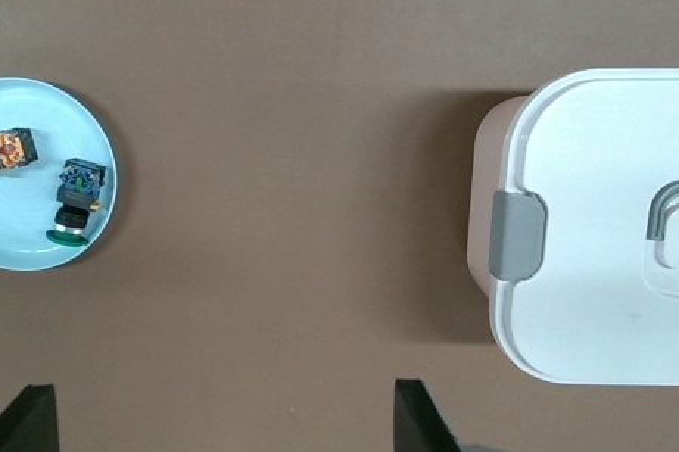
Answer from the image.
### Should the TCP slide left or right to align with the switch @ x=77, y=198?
Left, judging by the image.

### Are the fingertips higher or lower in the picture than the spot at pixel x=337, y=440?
The fingertips are higher in the picture.

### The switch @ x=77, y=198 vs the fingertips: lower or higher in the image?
The switch @ x=77, y=198 is higher in the image.

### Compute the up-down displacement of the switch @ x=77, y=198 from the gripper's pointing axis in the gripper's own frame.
I'd say 1.2 cm up.

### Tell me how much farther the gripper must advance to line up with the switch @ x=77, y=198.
36.2 cm along the approach axis.

